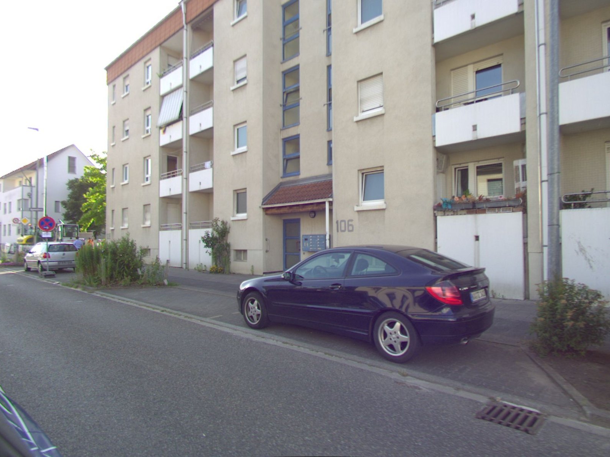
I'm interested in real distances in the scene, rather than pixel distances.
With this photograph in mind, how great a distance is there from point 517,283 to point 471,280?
16.4ft

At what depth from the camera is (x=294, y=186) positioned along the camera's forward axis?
1514cm

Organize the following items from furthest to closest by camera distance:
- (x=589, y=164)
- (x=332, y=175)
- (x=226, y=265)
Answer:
(x=226, y=265) → (x=332, y=175) → (x=589, y=164)

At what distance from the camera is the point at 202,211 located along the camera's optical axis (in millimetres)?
19679

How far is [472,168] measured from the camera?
10638 mm

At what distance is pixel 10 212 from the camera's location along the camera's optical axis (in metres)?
49.8

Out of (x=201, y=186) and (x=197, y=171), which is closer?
(x=201, y=186)

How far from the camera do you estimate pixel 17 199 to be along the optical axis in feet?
154

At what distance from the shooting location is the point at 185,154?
19157 millimetres

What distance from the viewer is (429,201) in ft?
33.2

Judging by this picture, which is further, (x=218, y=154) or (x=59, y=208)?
(x=59, y=208)

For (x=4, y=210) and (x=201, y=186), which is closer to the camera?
(x=201, y=186)

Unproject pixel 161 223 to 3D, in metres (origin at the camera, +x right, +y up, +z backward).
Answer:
(-7.93, 0.26, -21.43)

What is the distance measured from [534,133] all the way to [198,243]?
14.4 m

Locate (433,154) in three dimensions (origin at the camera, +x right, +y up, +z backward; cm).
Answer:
(348, 195, -1016)

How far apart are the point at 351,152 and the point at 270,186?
4476 mm

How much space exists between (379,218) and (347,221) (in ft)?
3.85

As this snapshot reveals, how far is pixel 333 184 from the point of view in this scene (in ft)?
44.5

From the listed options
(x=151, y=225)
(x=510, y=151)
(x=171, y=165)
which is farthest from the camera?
(x=171, y=165)

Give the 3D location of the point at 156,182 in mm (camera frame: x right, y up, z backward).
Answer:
(-8189, 2508, -21409)

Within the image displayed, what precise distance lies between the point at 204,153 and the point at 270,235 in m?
7.24

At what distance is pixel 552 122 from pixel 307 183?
1012 centimetres

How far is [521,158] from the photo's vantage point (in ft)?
31.8
